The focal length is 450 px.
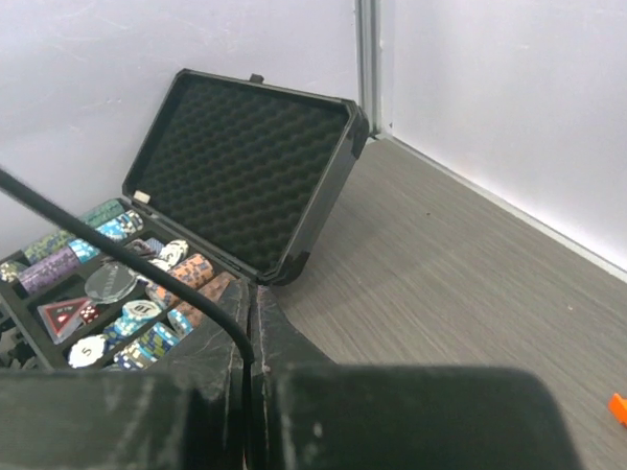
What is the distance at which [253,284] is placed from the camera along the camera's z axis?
47.0 centimetres

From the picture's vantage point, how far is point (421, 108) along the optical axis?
0.744 m

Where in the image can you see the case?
(238,162)

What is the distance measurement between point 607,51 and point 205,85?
46.8 cm

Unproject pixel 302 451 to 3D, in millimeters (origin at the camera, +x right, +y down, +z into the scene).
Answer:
(-1, 16, 32)

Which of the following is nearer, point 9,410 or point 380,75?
point 9,410

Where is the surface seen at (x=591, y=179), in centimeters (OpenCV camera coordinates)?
(30.2, -6.1, 53.2)

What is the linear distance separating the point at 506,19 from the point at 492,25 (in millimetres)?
21

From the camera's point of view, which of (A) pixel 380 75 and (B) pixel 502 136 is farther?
(A) pixel 380 75

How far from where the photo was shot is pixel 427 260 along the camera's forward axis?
0.557 m

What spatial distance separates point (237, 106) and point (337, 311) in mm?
299

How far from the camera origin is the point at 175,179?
0.627m

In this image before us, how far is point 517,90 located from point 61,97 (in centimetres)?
60.2

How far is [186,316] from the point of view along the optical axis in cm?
42.6

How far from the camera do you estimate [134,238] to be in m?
0.556

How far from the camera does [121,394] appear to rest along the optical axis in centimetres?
3.2

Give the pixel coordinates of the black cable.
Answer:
(29, 198)

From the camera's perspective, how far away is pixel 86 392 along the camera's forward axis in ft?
0.103

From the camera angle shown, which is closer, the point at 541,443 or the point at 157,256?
the point at 541,443
